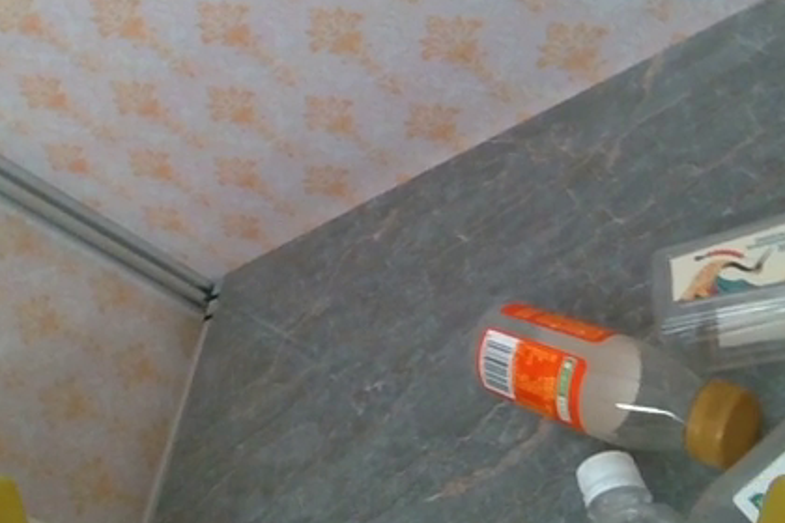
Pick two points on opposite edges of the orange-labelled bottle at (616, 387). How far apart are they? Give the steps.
Real size: about 5.5 cm
Endpoints: (600, 438), (633, 339)
Apparent size = sqrt((633 - 600)^2 + (438 - 339)^2) = 104 px
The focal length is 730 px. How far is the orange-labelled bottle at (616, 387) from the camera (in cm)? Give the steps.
Distance = focal length * real size / apparent size = 730 * 5.5 / 104 = 38.6 cm
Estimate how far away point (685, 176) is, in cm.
47.5
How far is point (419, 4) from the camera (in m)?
0.564
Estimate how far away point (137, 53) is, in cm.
64.4
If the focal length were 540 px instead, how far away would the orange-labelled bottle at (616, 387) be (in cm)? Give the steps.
Distance = focal length * real size / apparent size = 540 * 5.5 / 104 = 28.6 cm
